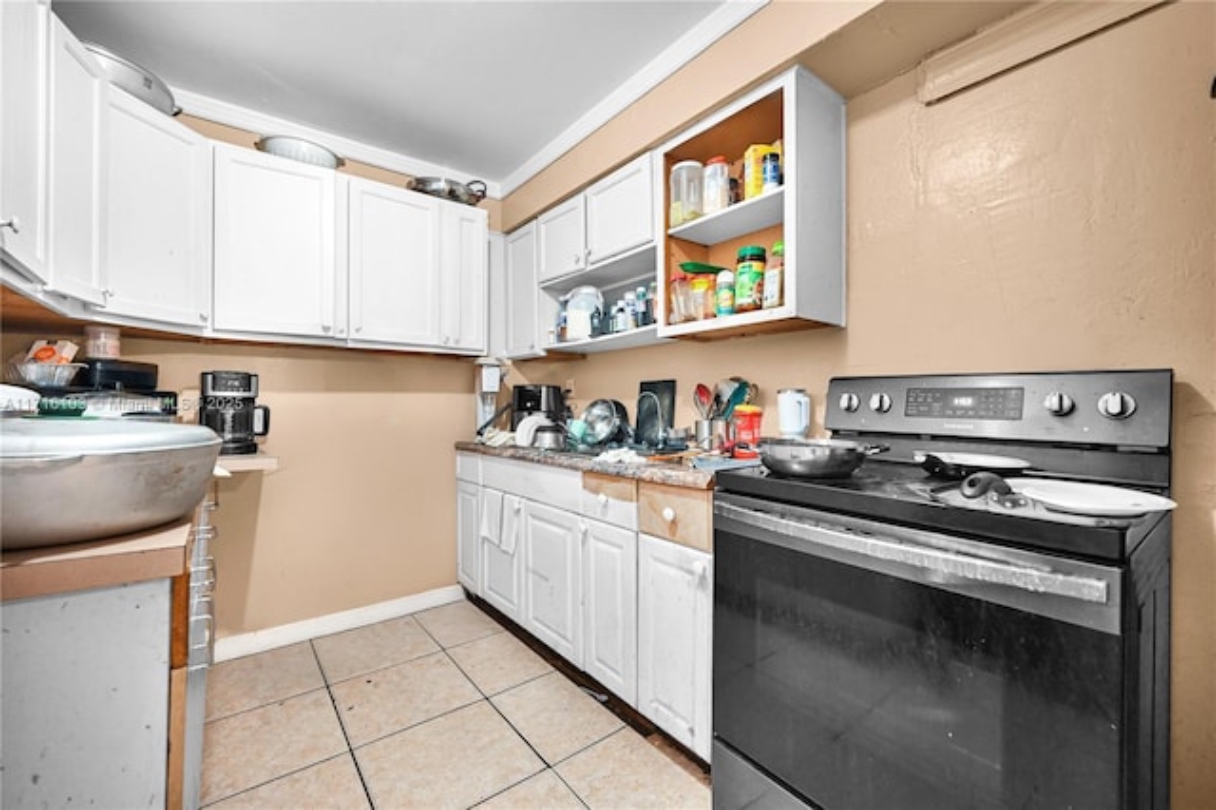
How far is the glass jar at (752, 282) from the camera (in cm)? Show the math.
Edges: (750, 245), (749, 311)
Real size ≈ 22.0 cm
Apparent size = √((750 − 749)² + (311 − 245)²) = 66 px
Focal length ≈ 510 px
Depth = focal length × real size ÷ apparent size = 510 × 22.0 ÷ 66 = 170.0 cm
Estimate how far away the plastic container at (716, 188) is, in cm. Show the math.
Edges: (716, 156), (716, 212)
Real size ≈ 20.0 cm
Apparent size = 212 − 156 = 56 px
Depth = focal length × real size ÷ apparent size = 510 × 20.0 ÷ 56 = 182.1 cm
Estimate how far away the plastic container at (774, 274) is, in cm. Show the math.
Edges: (775, 242), (772, 308)
Real size ≈ 21.4 cm
Apparent size = √((775 − 772)² + (308 − 242)²) = 66 px
Depth = focal length × real size ÷ apparent size = 510 × 21.4 ÷ 66 = 165.4 cm
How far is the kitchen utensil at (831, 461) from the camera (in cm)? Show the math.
Edges: (758, 448), (889, 450)
Real size ≈ 28.6 cm
Apparent size = √((889 − 758)² + (450 − 448)²) = 131 px
Depth = focal length × real size ÷ apparent size = 510 × 28.6 ÷ 131 = 111.3 cm
